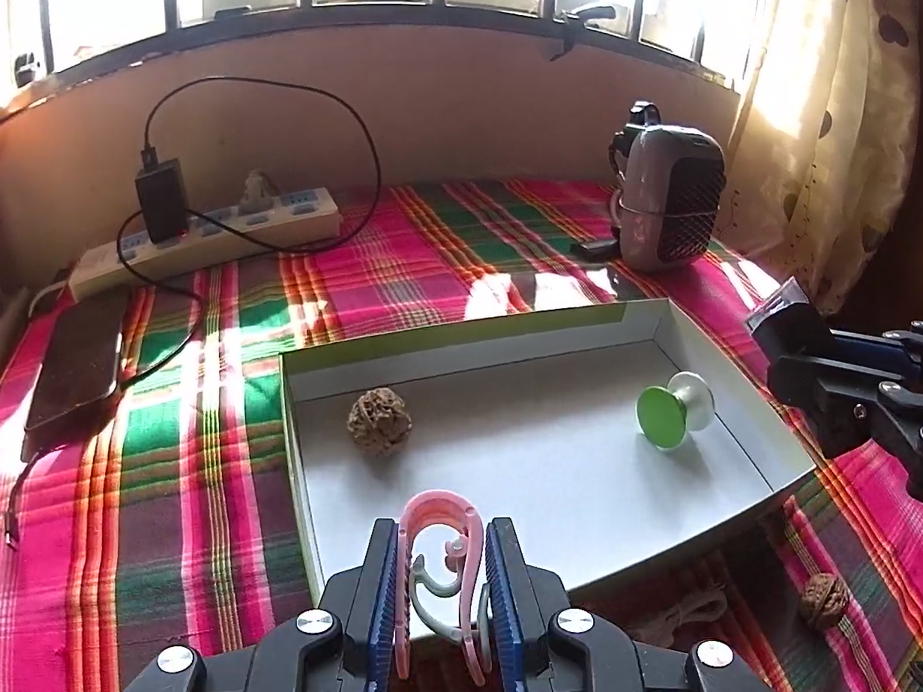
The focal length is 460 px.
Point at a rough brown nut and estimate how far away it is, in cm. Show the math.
Position in the image: (379, 421)
Opposite edges: (356, 444), (402, 398)
Apparent span = sqrt((402 - 356)^2 + (444 - 398)^2) = 65 px
True span ≈ 2.9 cm
Depth = focal length * true span / apparent span = 460 * 2.9 / 65 = 20.5 cm
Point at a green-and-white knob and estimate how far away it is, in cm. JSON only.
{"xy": [670, 415], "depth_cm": 21.3}
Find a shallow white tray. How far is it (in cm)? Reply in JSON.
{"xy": [516, 460], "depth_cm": 21.9}
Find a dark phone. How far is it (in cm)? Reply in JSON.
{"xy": [78, 363], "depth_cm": 23.9}
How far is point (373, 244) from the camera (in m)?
0.371
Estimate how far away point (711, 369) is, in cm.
24.4
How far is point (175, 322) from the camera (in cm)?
29.1
